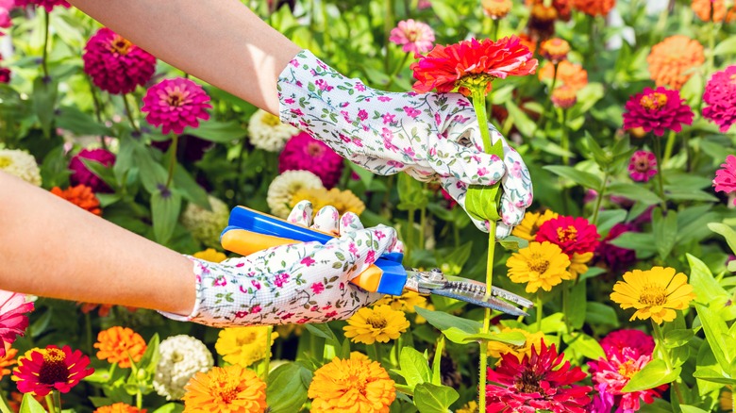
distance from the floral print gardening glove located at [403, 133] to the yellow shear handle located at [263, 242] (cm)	12.4
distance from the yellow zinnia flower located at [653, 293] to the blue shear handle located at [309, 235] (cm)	23.7
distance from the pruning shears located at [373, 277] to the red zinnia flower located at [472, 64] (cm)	15.3
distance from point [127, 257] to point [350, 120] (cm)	21.9
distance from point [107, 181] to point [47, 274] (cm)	46.6
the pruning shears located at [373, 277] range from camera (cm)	88.9
